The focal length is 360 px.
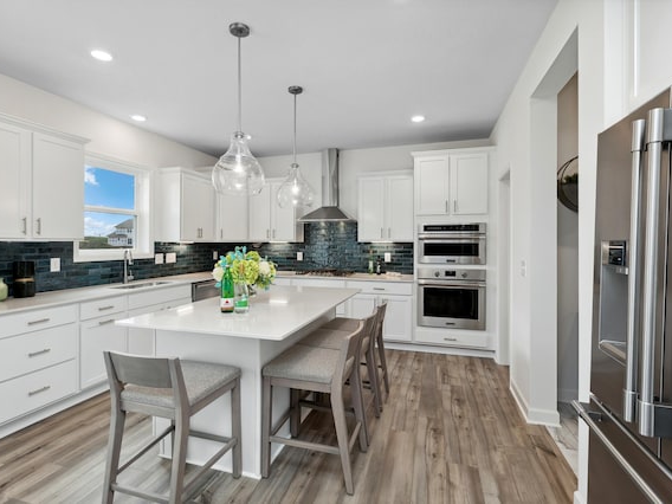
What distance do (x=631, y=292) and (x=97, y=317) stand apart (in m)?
3.57

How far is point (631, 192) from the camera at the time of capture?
1.03 metres

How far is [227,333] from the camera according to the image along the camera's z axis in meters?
1.79

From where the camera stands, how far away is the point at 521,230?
2886 millimetres

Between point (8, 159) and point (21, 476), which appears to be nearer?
point (21, 476)

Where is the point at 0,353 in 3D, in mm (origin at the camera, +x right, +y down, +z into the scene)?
(-2265, 682, 2376)

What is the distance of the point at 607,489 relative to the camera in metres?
1.22

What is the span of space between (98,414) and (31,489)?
35.4 inches

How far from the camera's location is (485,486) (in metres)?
1.99

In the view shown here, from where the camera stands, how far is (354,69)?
2902 mm

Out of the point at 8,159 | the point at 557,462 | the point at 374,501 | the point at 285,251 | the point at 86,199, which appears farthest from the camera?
the point at 285,251

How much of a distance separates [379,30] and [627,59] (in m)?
1.46

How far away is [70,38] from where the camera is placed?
2387mm

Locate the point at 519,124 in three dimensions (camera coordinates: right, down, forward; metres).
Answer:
(1.50, -1.04, 2.97)

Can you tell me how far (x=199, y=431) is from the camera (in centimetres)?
214

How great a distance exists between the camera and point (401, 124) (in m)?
4.24

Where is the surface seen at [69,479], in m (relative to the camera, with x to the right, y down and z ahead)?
(-1.50, 1.28, 1.99)

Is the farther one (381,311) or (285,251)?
(285,251)

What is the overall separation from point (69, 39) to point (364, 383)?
3366mm

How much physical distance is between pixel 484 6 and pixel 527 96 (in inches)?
32.7

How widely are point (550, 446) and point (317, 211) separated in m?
3.72

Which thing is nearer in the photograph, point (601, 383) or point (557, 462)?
point (601, 383)

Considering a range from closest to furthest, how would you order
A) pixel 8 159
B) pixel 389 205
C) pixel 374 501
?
pixel 374 501 < pixel 8 159 < pixel 389 205
